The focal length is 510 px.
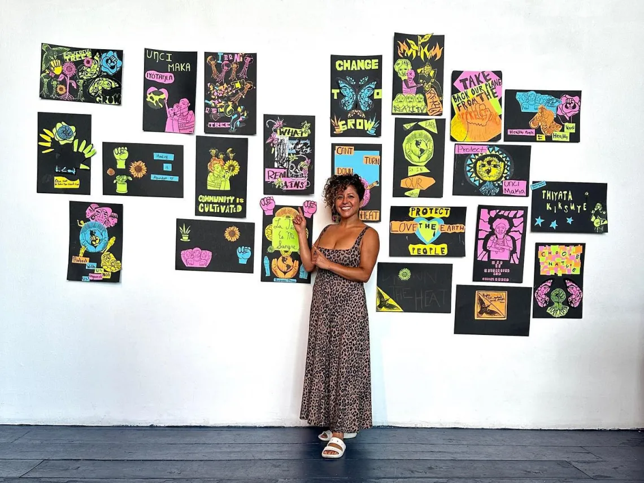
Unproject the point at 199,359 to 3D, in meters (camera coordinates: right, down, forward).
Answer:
(-0.80, 0.77, 3.33)

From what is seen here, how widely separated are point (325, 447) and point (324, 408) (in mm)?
220

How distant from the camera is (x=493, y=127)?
10.9 feet

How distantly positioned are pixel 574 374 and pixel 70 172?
11.7 feet

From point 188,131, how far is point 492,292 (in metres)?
2.25

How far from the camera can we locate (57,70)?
10.7 ft

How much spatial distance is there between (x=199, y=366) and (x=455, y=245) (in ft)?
6.10

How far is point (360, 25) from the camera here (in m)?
3.30

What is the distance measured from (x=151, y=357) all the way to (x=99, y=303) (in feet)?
1.60

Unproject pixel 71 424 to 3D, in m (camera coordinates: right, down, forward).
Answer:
(-1.63, 1.19, 3.30)

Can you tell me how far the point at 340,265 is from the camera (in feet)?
9.86

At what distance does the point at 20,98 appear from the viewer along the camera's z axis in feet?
10.7

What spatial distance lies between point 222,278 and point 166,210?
0.57 m

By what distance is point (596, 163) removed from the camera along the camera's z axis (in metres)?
3.37

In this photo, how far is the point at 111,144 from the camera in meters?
3.28

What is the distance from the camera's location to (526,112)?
3340 millimetres

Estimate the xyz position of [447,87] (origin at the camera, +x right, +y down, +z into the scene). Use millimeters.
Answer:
(822, -1008, 3324)

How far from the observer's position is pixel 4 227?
3277mm
